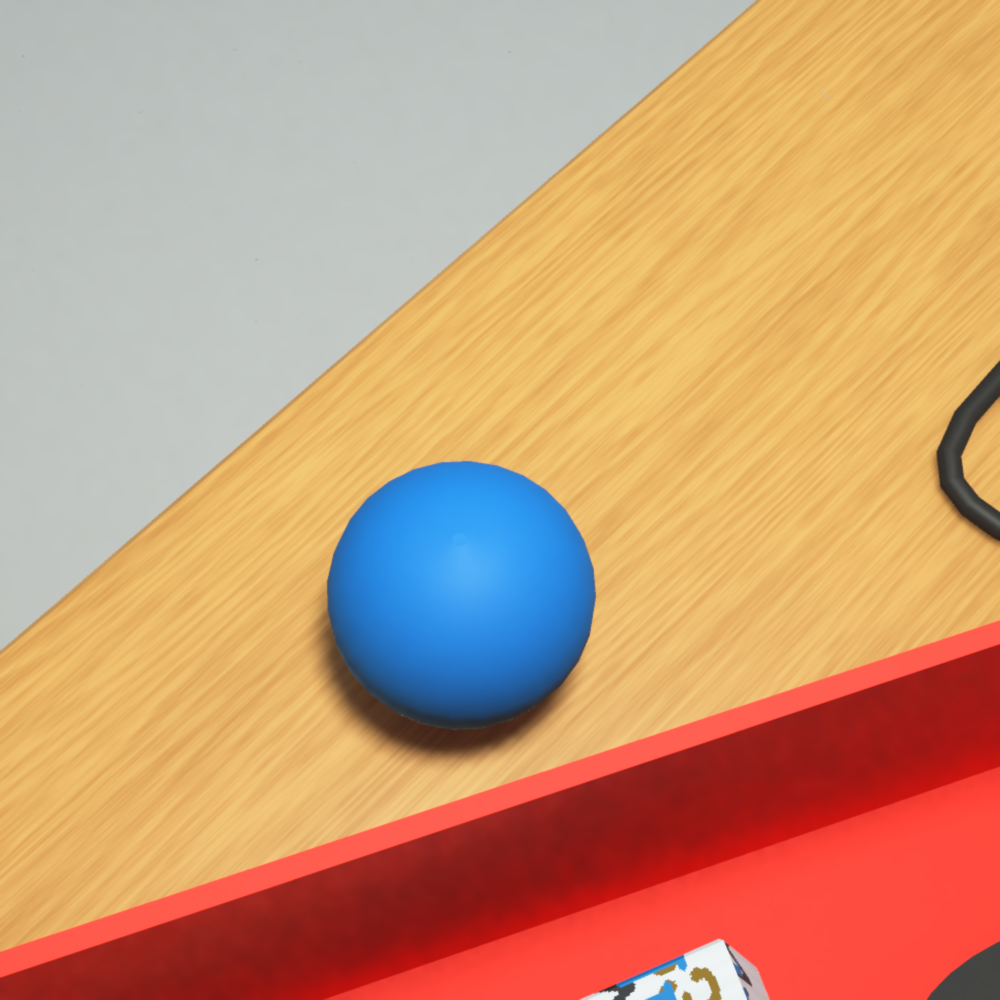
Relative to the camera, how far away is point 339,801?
45.9 cm

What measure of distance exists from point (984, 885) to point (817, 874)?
0.136ft

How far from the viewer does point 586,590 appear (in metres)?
0.434

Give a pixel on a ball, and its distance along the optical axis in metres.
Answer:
[461, 595], 0.414 metres

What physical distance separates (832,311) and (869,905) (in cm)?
17.3

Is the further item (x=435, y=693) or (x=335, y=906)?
(x=435, y=693)

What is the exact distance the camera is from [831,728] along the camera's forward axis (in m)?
0.365

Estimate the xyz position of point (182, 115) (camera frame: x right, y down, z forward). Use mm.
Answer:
(-259, -314, 1465)

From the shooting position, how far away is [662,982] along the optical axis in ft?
1.091

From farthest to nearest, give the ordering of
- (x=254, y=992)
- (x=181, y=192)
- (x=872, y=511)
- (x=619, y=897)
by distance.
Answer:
(x=181, y=192)
(x=872, y=511)
(x=619, y=897)
(x=254, y=992)

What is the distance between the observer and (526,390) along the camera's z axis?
0.510 m

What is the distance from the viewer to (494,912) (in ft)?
1.352

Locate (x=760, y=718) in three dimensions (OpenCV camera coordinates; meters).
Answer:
(0.050, 0.042, 0.343)

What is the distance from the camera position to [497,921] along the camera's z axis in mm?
422

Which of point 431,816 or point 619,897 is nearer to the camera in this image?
point 431,816

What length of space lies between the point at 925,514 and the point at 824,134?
12.9 cm

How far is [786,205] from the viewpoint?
0.538 meters

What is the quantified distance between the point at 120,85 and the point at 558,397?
3.508 feet
